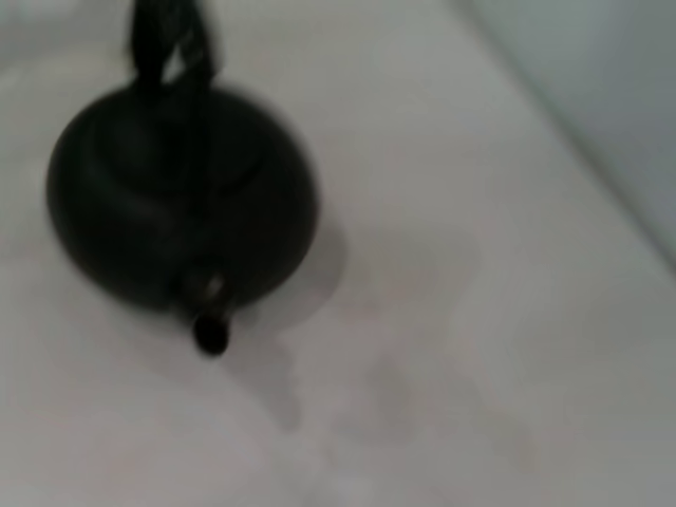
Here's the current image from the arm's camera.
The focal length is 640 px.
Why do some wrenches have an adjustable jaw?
An adjustable jaw lets one wrench fit nuts and bolts of different sizes.

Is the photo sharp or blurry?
The photo is quite blurry, with soft edges and little fine detail.

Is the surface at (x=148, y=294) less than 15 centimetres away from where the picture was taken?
No.

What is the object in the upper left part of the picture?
It is a dark, rounded teapot with a spout and a handle over the top.

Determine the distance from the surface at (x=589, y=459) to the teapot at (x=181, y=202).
approx 23.0 centimetres

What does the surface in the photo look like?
It is a pale, whitish-grey flat surface with some soft shadows on it.

